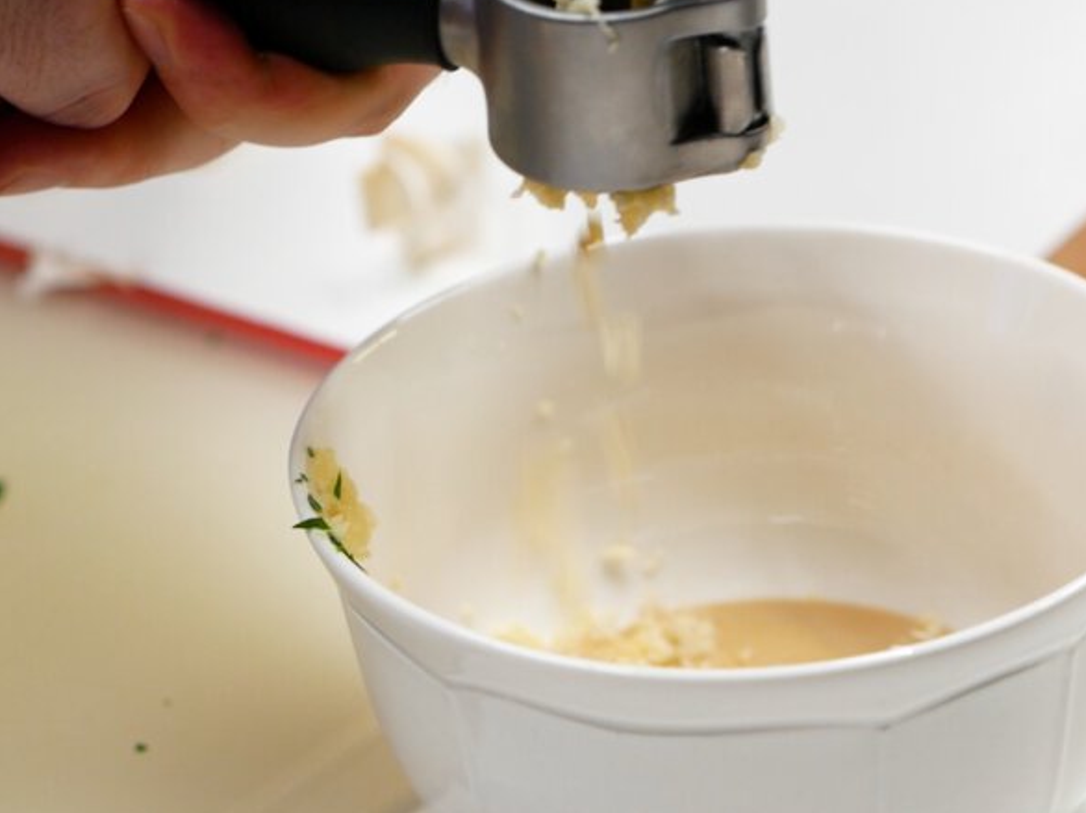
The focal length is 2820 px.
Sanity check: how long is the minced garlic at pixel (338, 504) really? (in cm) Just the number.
2.0
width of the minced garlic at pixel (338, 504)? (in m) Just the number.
0.011
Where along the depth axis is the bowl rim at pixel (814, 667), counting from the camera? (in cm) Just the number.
40.3
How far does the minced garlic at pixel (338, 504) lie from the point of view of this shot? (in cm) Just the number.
46.4
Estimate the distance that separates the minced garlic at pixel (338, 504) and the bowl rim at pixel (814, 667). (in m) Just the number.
0.099
